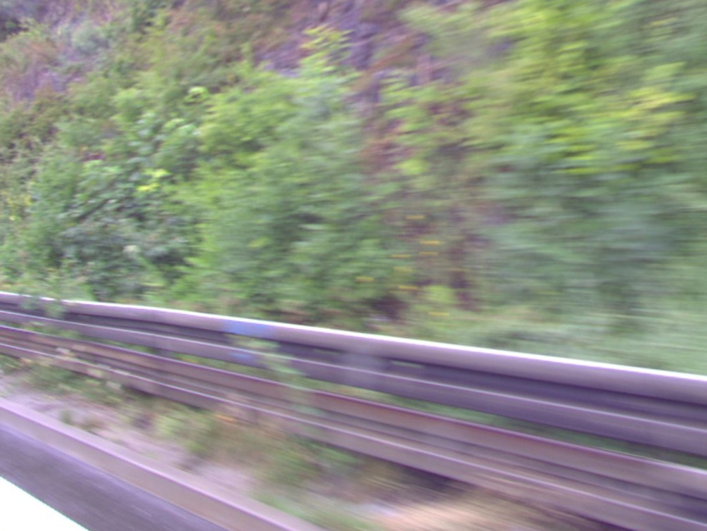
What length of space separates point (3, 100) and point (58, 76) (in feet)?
6.63

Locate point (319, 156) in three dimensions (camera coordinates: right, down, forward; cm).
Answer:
(-35, -115, 763)

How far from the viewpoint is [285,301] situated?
7.16 meters

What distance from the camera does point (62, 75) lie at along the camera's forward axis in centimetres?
1666

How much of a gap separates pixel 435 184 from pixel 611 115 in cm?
208

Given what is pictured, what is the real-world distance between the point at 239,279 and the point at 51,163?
330 inches

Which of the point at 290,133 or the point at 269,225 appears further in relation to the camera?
the point at 290,133

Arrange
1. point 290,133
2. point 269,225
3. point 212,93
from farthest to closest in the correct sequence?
point 212,93 > point 290,133 > point 269,225

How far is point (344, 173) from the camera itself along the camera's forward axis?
26.0ft

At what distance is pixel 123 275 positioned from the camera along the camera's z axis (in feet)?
35.0

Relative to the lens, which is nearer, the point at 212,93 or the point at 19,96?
the point at 212,93

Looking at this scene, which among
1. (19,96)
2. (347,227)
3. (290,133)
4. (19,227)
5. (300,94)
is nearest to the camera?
(347,227)

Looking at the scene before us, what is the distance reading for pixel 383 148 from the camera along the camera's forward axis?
854cm

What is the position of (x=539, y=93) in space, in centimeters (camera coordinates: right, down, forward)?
(172, -155, 631)

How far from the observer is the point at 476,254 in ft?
20.6

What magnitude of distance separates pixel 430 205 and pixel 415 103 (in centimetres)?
121

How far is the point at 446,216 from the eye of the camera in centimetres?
696

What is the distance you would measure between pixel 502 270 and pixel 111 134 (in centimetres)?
954

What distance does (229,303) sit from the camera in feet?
23.3

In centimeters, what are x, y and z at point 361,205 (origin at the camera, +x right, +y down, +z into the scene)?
(9, -59, 707)

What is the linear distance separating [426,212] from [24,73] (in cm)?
1597

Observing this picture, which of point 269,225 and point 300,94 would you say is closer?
point 269,225

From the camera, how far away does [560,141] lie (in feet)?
16.9
